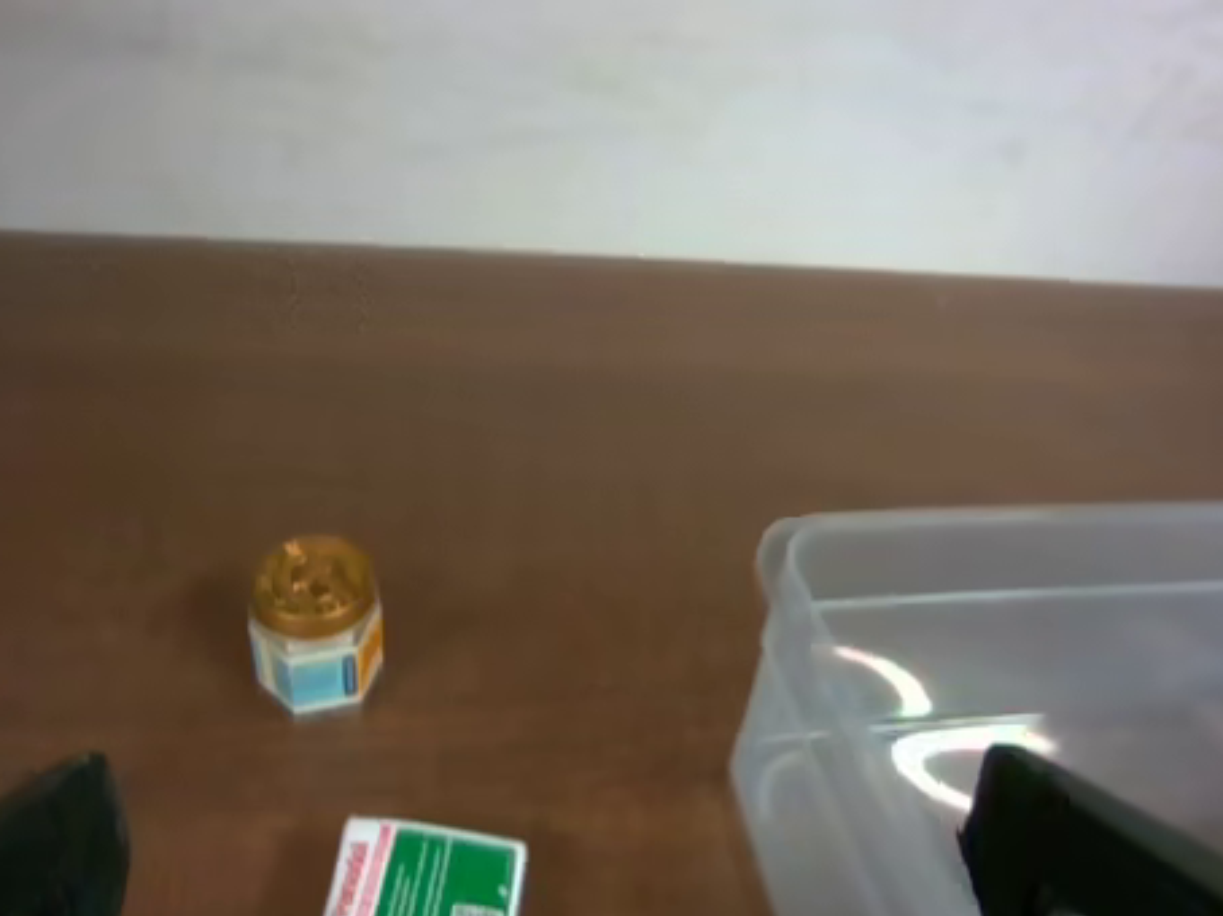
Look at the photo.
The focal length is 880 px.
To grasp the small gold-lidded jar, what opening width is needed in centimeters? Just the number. 4.2
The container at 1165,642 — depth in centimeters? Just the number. 31.0
